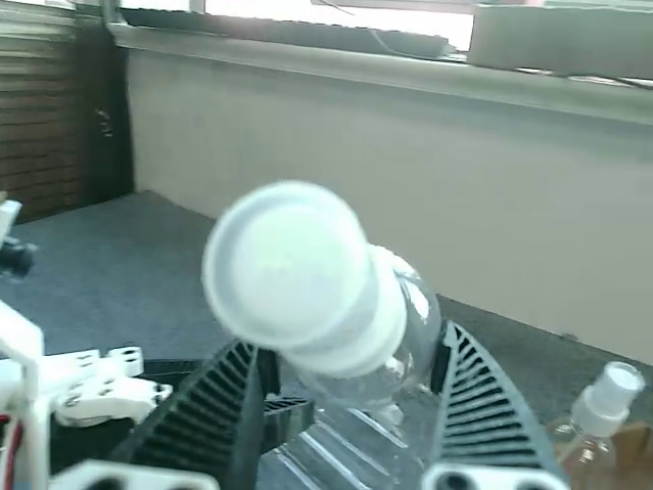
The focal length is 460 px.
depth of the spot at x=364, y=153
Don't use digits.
Twenty-three inches.
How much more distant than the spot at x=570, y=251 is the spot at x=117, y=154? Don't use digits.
Thirteen inches.
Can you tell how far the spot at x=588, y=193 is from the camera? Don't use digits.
Eighteen inches.
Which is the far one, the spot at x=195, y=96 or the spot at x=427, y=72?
The spot at x=195, y=96.
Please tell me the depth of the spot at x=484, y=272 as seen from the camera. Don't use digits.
Twenty-one inches.
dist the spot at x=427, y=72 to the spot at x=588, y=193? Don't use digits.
Eight inches.
